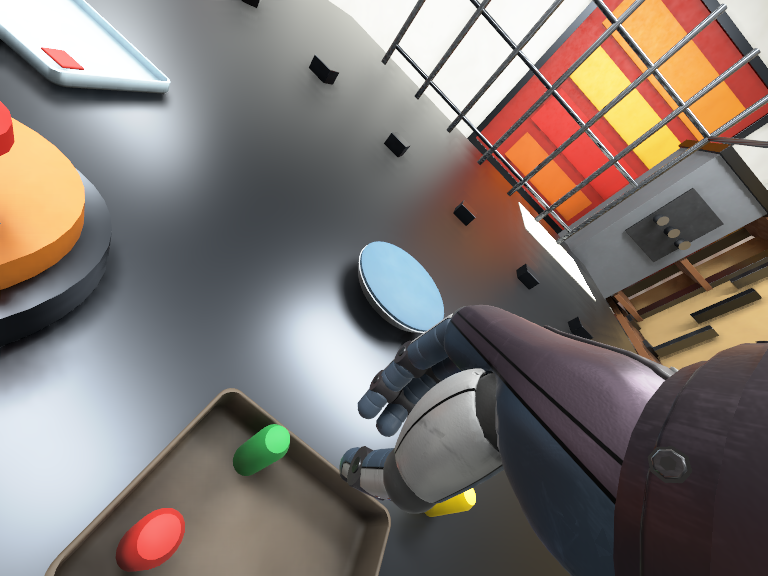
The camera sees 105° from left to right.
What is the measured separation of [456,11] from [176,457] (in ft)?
14.109

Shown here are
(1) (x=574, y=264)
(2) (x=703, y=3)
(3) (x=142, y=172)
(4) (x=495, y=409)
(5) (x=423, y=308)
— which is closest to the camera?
(4) (x=495, y=409)

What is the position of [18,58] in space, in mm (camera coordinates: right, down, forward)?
(-359, -225, 288)

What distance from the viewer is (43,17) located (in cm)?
33.4

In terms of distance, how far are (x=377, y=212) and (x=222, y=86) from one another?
0.335 meters

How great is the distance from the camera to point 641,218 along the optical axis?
7.401 feet

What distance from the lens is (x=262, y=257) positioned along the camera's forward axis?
0.337 m

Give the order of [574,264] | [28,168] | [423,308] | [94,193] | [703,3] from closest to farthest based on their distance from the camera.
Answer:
[28,168] < [94,193] < [423,308] < [574,264] < [703,3]

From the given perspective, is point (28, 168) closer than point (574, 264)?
Yes

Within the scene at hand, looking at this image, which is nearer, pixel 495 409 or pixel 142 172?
pixel 495 409

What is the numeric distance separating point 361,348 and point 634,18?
158.19 inches

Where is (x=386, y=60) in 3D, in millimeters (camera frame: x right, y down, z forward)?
(16, -1462, 1888)

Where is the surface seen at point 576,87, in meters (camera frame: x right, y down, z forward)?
(1.934, -2.015, 2.951)

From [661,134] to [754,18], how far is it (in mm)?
910

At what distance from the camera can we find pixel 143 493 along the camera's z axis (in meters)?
0.173

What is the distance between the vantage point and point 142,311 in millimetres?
230

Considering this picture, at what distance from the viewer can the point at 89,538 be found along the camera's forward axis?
0.151 m

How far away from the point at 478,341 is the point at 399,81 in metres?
2.257

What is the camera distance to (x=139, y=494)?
0.563ft

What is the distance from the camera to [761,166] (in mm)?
2828

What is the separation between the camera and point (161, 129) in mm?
353

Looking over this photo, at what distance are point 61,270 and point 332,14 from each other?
2.248 metres

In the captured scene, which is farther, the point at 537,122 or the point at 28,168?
the point at 537,122
